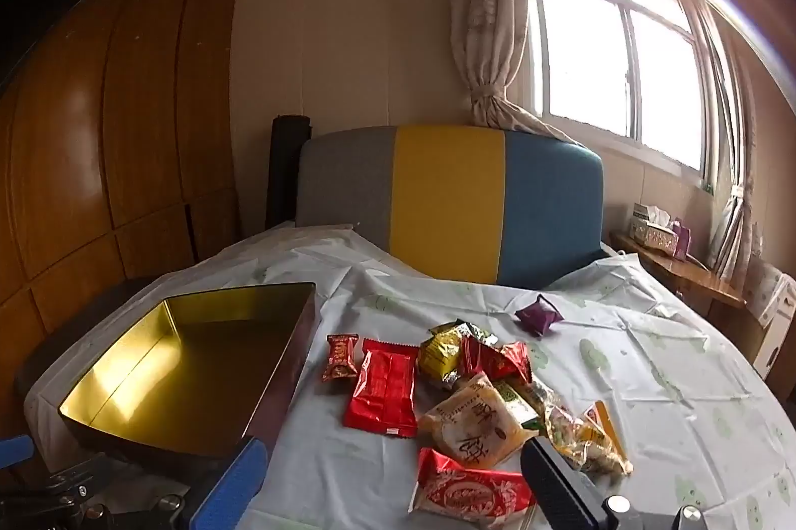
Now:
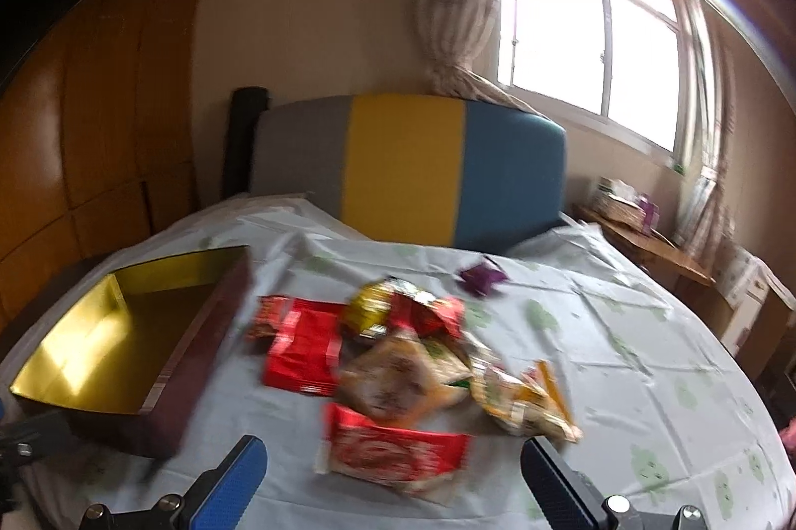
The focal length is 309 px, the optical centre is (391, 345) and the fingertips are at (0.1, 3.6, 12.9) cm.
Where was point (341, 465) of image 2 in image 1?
[430, 504]
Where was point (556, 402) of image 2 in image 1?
[612, 439]
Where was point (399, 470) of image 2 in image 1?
[484, 508]
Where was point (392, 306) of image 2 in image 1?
[464, 350]
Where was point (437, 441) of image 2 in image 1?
[515, 480]
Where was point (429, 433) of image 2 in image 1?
[509, 473]
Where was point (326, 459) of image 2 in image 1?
[413, 498]
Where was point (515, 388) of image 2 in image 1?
[579, 428]
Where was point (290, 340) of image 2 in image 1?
[366, 382]
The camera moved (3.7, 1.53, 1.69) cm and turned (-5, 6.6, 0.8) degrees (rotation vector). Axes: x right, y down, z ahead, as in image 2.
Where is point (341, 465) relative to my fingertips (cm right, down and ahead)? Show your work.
Match in image 1: (430, 504)
Lens distortion: too large to triangulate
Depth by eye ≈ 18.3 cm
Right of the camera ≈ -3.2 cm
Down from the camera ≈ 7.6 cm
Offset = (right, down, depth) − fingertips = (-3.2, 7.6, 18.3) − (0.1, 3.6, 12.9) = (-3.3, 4.0, 5.4) cm
If I closed now, would that point be between the fingertips? no
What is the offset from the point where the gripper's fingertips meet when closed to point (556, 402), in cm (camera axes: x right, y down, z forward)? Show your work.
Match in image 1: (612, 439)
Lens distortion: too large to triangulate
Depth by eye ≈ 23.2 cm
Right of the camera ≈ 14.0 cm
Down from the camera ≈ 4.8 cm
Offset = (right, down, depth) − fingertips = (14.0, 4.8, 23.2) − (0.1, 3.6, 12.9) = (13.9, 1.2, 10.3) cm
If I closed now, would that point be between the fingertips? no
